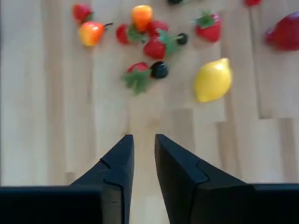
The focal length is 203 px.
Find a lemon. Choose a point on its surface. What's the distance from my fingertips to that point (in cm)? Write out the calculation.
Where the fingertips would meet: pixel (148, 146), depth ≈ 10.9 cm
Lemon: pixel (214, 79), depth ≈ 24.1 cm
Forward = object depth - fingertip depth = 24.1 - 10.9 = 13.2 cm
Right of the fingertips ≈ 9.0 cm
Down from the fingertips ≈ -5.7 cm
Straight-line distance = sqrt(forward^2 + right^2 + down^2) = sqrt(13.2^2 + 9.0^2 + (-5.7)^2) = 17.0 cm
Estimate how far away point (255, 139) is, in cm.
26.6
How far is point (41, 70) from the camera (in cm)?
29.1
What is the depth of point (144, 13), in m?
0.262
